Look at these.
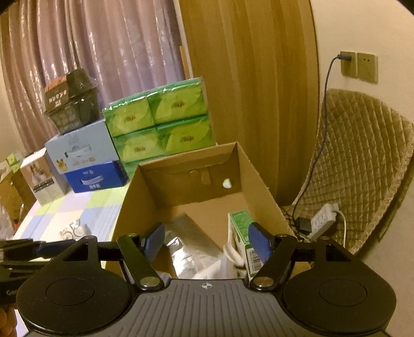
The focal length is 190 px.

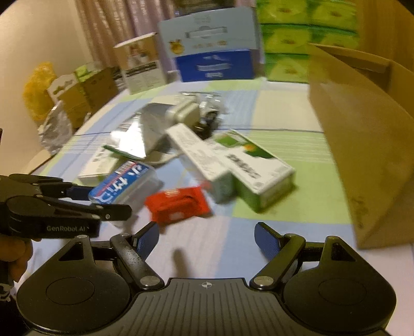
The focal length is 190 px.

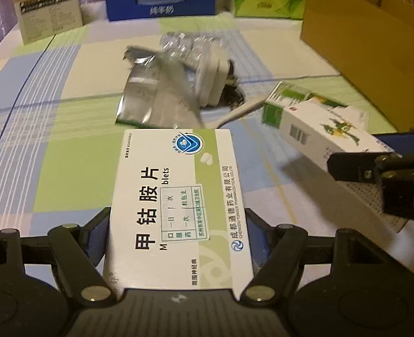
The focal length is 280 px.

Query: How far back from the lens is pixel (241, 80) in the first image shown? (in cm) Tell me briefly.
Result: Estimated at 60.3 cm.
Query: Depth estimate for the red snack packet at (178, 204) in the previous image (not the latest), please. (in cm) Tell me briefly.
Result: It's 19.3 cm away.
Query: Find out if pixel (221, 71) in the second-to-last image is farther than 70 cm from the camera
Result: no
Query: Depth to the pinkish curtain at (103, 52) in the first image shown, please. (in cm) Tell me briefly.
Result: The camera is 108.8 cm from the pinkish curtain at (103, 52) in the first image shown.
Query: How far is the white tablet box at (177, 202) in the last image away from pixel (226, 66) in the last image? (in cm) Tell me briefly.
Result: About 19.2 cm apart.
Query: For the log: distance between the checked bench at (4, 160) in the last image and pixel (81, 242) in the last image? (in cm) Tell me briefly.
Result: Somewhere around 22.2 cm.
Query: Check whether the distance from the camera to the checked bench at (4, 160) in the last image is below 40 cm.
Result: yes
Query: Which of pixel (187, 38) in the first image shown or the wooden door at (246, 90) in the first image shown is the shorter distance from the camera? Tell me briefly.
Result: Pixel (187, 38) in the first image shown is closest.
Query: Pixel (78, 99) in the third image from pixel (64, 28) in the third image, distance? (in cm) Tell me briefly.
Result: approx 26.3 cm
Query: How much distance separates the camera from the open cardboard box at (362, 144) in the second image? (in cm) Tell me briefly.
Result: I'd say 13.3 cm.
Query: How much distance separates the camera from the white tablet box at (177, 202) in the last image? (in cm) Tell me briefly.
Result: Around 14.1 cm.
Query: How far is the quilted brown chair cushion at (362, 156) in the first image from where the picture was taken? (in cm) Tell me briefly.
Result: Approximately 42.4 cm.
